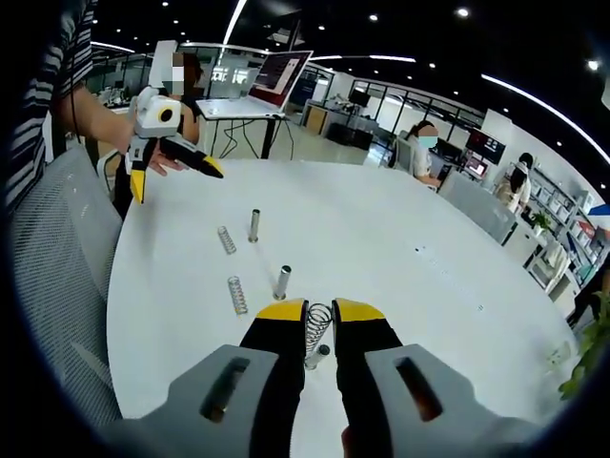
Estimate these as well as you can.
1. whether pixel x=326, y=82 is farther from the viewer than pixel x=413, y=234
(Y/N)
Y
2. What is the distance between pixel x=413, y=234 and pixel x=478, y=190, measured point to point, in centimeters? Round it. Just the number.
67
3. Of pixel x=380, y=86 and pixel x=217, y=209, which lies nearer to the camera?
pixel x=217, y=209
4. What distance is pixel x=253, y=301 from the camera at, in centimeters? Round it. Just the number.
24
